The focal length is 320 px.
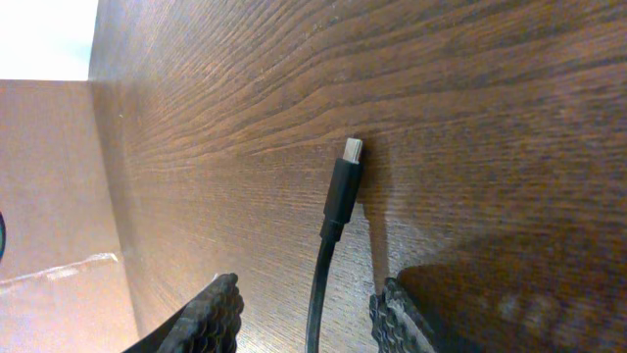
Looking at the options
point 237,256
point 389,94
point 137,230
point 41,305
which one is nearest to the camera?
point 389,94

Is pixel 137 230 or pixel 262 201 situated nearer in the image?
pixel 262 201

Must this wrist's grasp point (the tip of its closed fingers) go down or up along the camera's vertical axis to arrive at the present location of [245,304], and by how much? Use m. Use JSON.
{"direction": "down", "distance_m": 0.044}

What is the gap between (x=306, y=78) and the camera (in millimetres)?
116

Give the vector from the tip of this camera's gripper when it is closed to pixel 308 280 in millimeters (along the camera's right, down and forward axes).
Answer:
(-1, 10, 41)

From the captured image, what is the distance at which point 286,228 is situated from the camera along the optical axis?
143 millimetres

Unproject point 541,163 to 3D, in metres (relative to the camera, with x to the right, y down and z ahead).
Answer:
(0.046, -0.002, 0.063)

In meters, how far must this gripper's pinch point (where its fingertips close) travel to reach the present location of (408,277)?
0.03

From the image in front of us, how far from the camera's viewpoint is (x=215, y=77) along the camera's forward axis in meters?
0.18

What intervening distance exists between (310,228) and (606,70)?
0.324 feet

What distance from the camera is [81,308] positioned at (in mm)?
715

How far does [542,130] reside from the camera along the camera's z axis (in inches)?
2.45

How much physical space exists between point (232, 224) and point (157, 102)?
6.42 inches

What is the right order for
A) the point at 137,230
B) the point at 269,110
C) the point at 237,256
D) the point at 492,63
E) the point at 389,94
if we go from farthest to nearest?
the point at 137,230
the point at 237,256
the point at 269,110
the point at 389,94
the point at 492,63

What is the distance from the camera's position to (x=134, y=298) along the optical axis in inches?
26.45

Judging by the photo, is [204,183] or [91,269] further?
[91,269]

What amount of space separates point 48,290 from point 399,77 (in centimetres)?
88.2

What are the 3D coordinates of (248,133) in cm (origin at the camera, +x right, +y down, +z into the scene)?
(-3.1, -2.1, 15.8)

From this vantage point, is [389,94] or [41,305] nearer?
[389,94]

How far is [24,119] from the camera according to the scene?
0.66 metres

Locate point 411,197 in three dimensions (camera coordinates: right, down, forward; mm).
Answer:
(28, 6, 88)

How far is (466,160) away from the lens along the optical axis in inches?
2.95

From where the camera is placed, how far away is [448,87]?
76 mm

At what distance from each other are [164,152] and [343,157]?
0.24 metres

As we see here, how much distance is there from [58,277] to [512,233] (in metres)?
0.89

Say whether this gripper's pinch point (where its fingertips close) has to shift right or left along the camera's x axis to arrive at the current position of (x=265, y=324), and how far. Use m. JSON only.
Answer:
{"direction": "left", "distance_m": 0.025}

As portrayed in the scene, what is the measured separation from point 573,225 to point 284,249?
0.360ft
